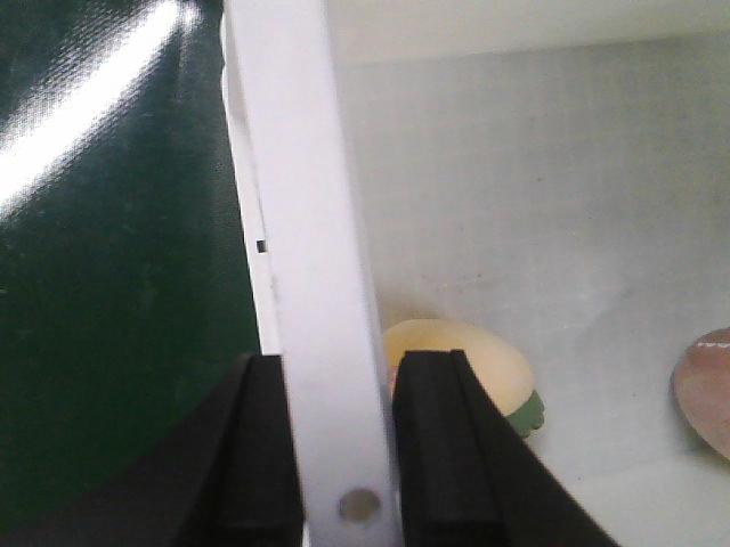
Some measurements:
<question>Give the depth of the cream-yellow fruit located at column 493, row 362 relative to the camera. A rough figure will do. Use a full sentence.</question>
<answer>The depth at the cream-yellow fruit located at column 493, row 362 is 28 cm.</answer>
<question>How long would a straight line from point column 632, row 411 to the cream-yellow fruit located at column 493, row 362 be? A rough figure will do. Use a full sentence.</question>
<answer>The vector from point column 632, row 411 to the cream-yellow fruit located at column 493, row 362 has a length of 12 cm.</answer>
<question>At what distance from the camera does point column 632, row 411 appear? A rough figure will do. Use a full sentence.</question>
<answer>The depth of point column 632, row 411 is 34 cm.</answer>
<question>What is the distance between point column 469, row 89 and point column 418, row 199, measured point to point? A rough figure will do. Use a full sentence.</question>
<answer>A straight line from point column 469, row 89 to point column 418, row 199 would be 7 cm long.</answer>
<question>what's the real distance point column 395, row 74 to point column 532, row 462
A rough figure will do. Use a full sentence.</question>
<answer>Measured in 3D, the distance from point column 395, row 74 to point column 532, row 462 is 27 cm.</answer>
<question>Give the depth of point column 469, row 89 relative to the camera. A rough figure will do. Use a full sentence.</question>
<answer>The photo places point column 469, row 89 at a depth of 33 cm.</answer>
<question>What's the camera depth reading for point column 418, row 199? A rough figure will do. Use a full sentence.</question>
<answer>The camera's distance to point column 418, row 199 comes out to 32 cm.</answer>
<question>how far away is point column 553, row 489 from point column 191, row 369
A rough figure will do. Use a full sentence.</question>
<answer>Measured point to point, point column 191, row 369 and point column 553, row 489 are 27 cm apart.</answer>
